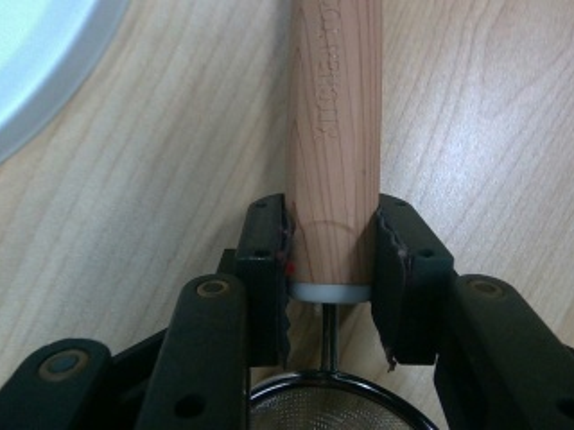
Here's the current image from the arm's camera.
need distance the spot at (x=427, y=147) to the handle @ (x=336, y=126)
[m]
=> 0.040 m
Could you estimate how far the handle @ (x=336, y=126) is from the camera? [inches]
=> 3.3 in
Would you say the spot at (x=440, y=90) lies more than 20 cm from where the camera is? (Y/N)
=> N
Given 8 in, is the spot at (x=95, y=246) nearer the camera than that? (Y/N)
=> Y
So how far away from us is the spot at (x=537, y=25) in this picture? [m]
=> 0.111 m
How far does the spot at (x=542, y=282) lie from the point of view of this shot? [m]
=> 0.110 m
